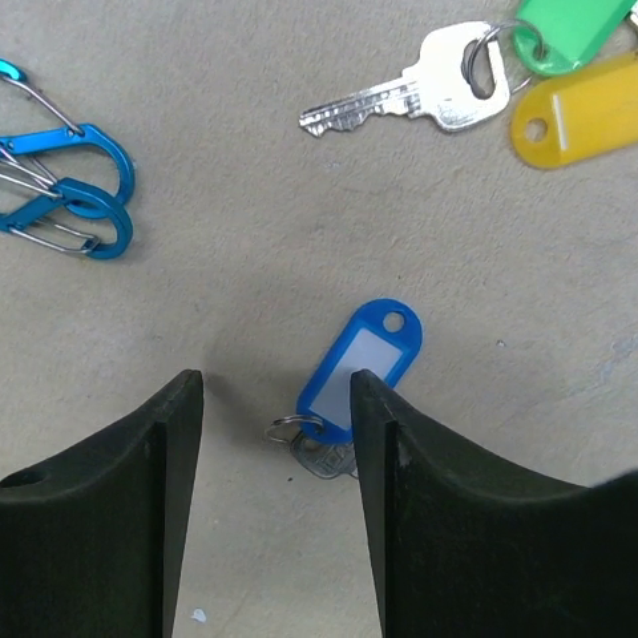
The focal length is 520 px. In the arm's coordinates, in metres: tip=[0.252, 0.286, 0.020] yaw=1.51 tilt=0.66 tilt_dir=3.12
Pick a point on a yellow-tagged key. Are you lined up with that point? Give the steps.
Yellow-tagged key: at (624, 100)
Spot straight below the gripper: (277, 372)
Gap right in the image ≈ 0.089 m
Gap up in the image ≈ 0.074 m
Image right, in the arm's axes = (cos(yaw), sin(yaw)) = (cos(1.51), sin(1.51)) = (0.061, 0.998)
Image up, in the arm's axes = (-sin(yaw), cos(yaw)) = (-0.998, 0.061)
Move = gap right × image right + gap up × image up = 0.089 × (0.061, 0.998) + 0.074 × (-0.998, 0.061) = (-0.068, 0.093) m
Goal = tip + move = (0.252, 0.286) + (-0.068, 0.093) = (0.184, 0.379) m
Length of the move = √((-0.068)² + 0.093²) = 0.115 m
Lined up (within 0.02 m)? 0.115 ≥ 0.02, so no
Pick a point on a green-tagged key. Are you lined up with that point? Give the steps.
Green-tagged key: at (577, 27)
Spot straight below the gripper: (277, 372)
Gap right in the image ≈ 0.075 m
Gap up in the image ≈ 0.091 m
Image right, in the arm's axes = (cos(yaw), sin(yaw)) = (cos(1.51), sin(1.51)) = (0.061, 0.998)
Image up, in the arm's axes = (-sin(yaw), cos(yaw)) = (-0.998, 0.061)
Move = gap right × image right + gap up × image up = 0.075 × (0.061, 0.998) + 0.091 × (-0.998, 0.061) = (-0.086, 0.080) m
Goal = tip + move = (0.252, 0.286) + (-0.086, 0.080) = (0.166, 0.366) m
Length of the move = √((-0.086)² + 0.080²) = 0.117 m
Lined up (within 0.02 m)? 0.117 ≥ 0.02, so no
